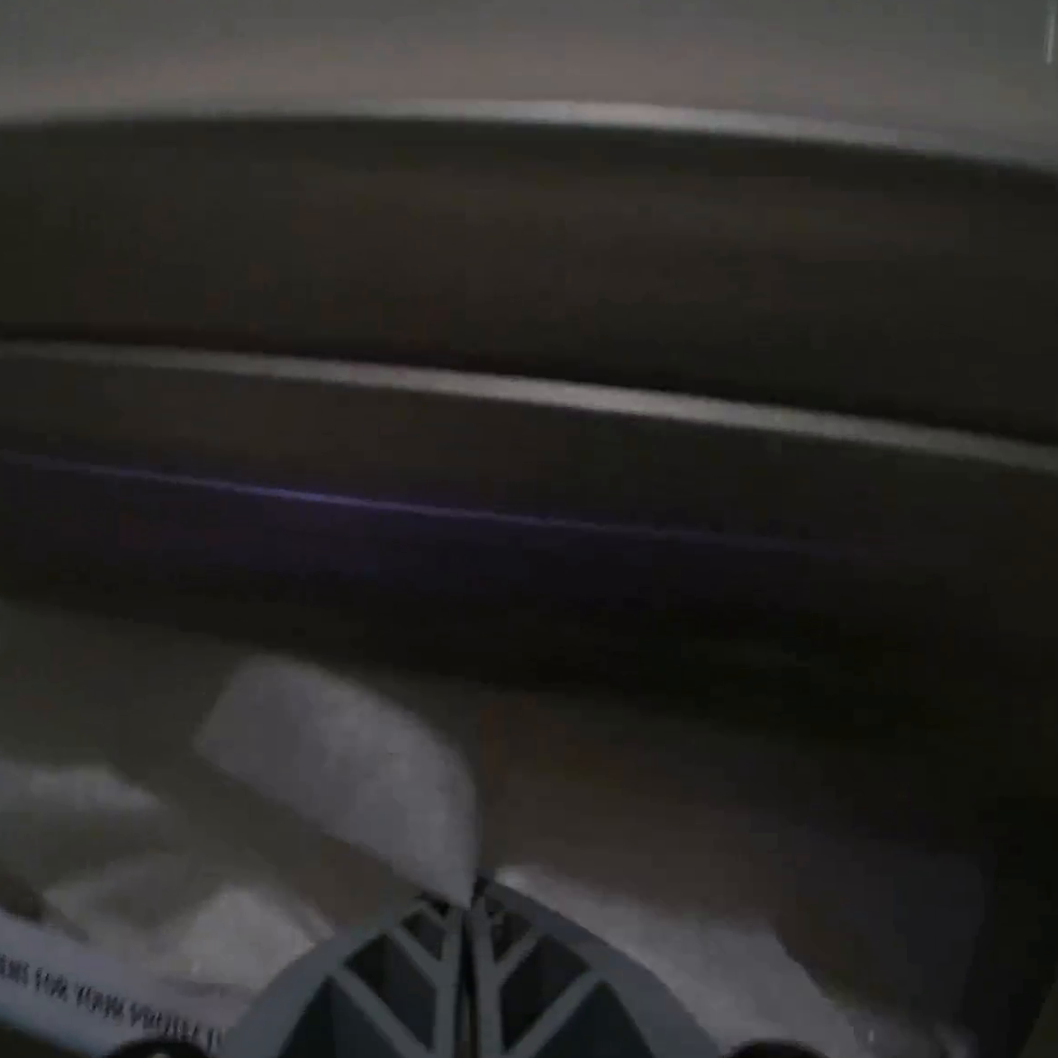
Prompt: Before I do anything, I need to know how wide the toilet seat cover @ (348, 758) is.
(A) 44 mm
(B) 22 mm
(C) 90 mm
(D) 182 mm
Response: B

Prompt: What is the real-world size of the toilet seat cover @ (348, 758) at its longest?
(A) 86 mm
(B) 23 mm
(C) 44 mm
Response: C

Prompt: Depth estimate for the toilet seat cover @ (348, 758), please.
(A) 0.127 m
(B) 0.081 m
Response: A

